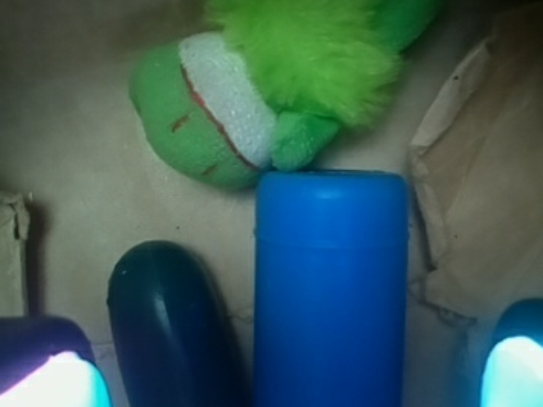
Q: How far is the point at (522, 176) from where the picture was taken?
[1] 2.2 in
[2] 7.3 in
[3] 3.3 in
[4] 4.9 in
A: [4] 4.9 in
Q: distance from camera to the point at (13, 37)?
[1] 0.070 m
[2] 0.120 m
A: [2] 0.120 m
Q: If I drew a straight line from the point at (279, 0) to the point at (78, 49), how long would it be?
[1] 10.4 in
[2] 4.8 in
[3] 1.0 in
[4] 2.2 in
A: [4] 2.2 in
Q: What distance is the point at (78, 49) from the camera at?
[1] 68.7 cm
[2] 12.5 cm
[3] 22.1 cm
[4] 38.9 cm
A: [2] 12.5 cm
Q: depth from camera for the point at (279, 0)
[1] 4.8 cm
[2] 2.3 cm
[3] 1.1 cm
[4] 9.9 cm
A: [4] 9.9 cm
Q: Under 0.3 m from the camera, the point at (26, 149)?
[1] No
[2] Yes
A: [2] Yes
